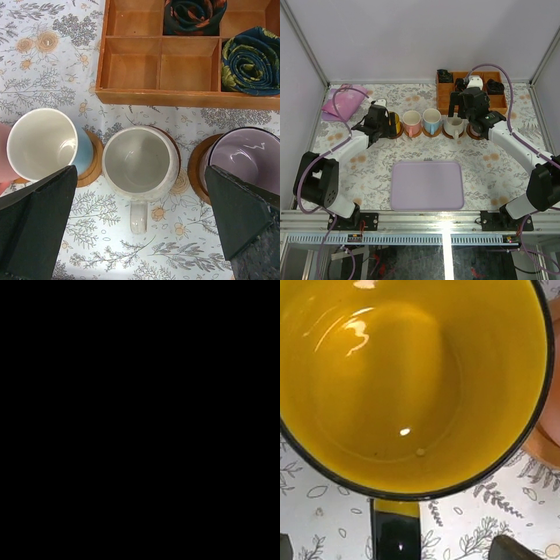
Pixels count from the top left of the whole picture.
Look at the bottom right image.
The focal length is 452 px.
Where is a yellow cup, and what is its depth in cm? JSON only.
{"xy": [403, 341], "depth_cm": 20.6}
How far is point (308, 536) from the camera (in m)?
0.22
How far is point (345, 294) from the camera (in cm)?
17.6
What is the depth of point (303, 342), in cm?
17.7
